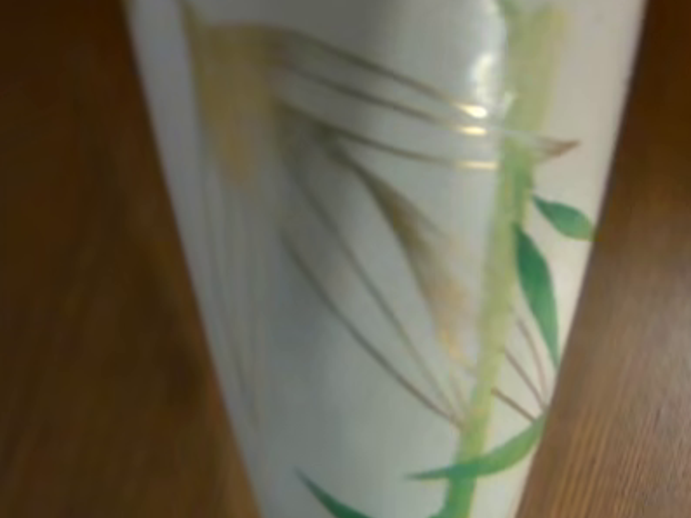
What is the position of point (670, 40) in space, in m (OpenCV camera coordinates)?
(0.116, -0.078, 0.193)

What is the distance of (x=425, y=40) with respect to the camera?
0.193 meters

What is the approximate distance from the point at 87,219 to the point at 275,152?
2.70 inches

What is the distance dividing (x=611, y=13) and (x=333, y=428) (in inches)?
6.75

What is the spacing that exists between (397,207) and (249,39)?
7.5 centimetres

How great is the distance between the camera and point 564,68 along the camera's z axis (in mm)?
194

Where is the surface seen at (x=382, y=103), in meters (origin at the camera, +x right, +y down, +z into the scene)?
(0.013, -0.052, 0.190)

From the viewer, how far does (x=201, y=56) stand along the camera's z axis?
0.194 metres

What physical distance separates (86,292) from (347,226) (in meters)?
0.091

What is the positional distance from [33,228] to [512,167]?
0.539ft

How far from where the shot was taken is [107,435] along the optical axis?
0.192 m

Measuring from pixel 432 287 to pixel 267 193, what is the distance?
0.062 metres

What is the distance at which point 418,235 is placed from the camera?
0.186 meters

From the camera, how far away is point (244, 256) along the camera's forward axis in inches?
7.40

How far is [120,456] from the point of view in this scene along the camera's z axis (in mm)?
191

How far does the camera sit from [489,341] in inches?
7.29

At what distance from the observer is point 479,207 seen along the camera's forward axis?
0.622ft

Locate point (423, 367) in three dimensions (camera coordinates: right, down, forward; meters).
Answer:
(0.026, 0.035, 0.180)
